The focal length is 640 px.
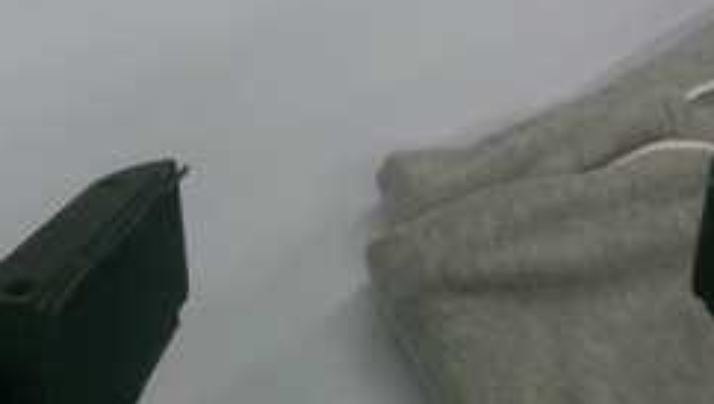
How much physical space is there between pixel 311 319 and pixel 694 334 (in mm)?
95

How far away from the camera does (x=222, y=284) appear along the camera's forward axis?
0.170m

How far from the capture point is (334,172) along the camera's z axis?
18.9cm

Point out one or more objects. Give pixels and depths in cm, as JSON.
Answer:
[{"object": "grey cloth", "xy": [582, 340], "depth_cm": 15.6}]

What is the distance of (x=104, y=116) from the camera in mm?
193

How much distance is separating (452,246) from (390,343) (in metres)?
0.030

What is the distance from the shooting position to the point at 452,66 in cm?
21.2

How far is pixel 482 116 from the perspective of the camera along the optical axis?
0.665ft

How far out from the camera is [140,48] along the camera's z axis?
206mm

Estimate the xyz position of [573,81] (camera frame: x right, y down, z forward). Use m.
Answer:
(0.074, -0.041, 0.213)

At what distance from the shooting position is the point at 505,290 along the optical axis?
157 millimetres

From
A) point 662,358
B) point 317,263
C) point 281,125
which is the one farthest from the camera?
point 281,125

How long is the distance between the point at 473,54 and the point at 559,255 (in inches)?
3.42

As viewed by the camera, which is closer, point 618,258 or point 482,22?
point 618,258

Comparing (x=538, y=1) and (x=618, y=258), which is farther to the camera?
(x=538, y=1)

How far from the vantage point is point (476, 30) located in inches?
8.72

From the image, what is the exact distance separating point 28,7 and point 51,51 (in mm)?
23

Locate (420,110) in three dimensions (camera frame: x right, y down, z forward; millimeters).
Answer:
(20, -29, 202)
